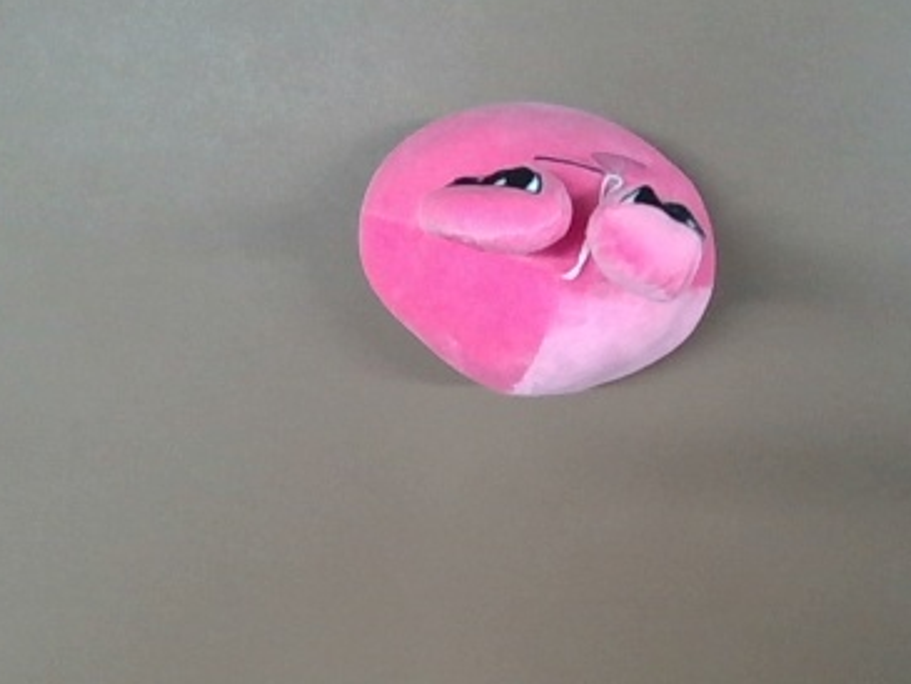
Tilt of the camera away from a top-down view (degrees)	12
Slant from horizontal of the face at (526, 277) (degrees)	28
